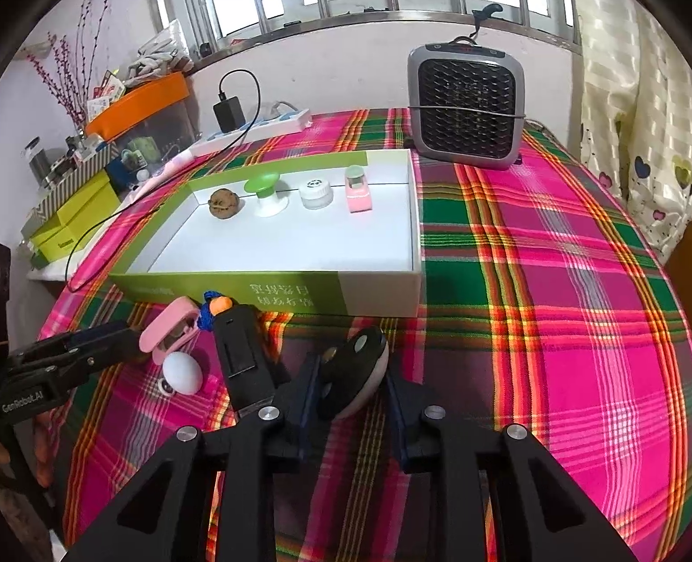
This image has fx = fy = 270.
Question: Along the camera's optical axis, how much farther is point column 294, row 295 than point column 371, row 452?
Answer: 1.5 inches.

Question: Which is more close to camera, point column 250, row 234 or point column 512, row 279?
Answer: Point column 512, row 279.

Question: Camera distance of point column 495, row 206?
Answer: 7.8 inches.

